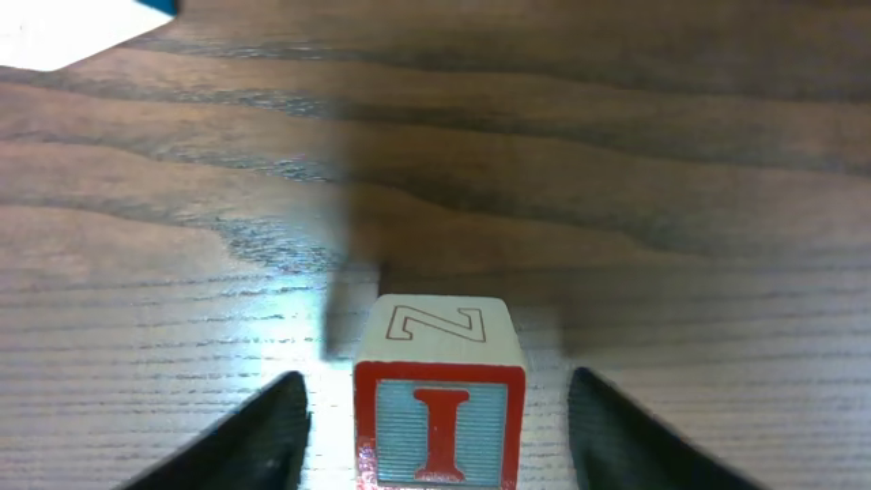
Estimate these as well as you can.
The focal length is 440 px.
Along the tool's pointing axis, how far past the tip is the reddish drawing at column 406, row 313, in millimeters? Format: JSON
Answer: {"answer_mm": 5}
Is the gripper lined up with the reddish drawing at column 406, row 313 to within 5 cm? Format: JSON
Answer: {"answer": true}
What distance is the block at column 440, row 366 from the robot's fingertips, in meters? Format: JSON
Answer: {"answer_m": 0.025}
